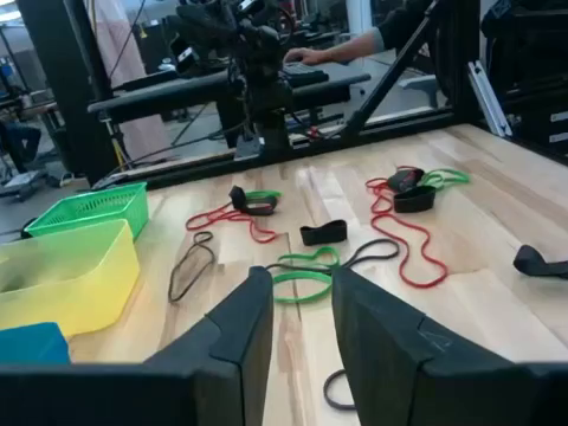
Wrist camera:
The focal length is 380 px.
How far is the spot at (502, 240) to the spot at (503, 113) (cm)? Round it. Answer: Approx. 43 centimetres.
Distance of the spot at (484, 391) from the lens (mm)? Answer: Approx. 43 millimetres.
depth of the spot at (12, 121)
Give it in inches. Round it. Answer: Approx. 150 inches.
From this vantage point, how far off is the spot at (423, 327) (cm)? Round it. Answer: Approx. 7 centimetres.
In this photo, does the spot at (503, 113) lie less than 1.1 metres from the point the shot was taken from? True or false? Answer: True.
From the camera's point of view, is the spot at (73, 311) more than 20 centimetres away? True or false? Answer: True.
